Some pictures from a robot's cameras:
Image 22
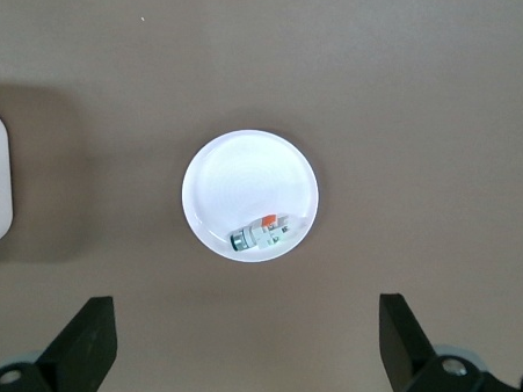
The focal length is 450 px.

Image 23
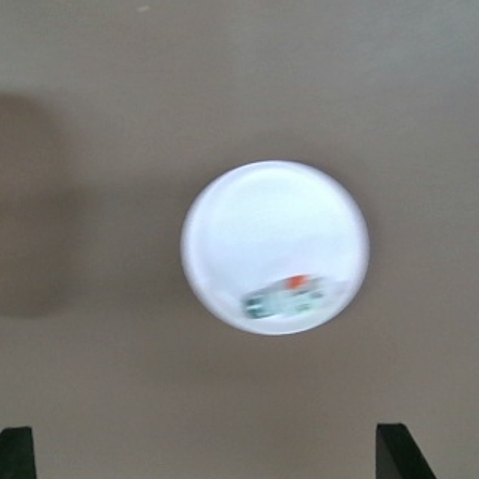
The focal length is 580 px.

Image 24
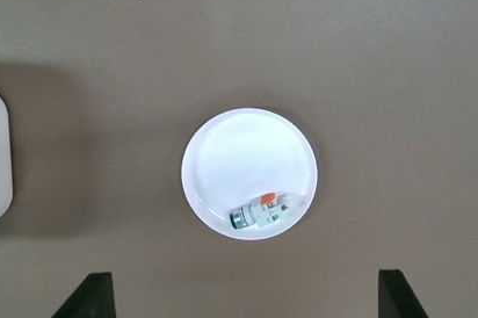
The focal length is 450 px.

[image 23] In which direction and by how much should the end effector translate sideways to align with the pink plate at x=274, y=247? right: 4.6 centimeters
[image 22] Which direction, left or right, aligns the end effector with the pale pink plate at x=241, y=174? left
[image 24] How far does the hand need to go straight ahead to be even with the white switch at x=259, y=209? 42.5 centimeters
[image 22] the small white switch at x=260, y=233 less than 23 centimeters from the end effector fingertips nope
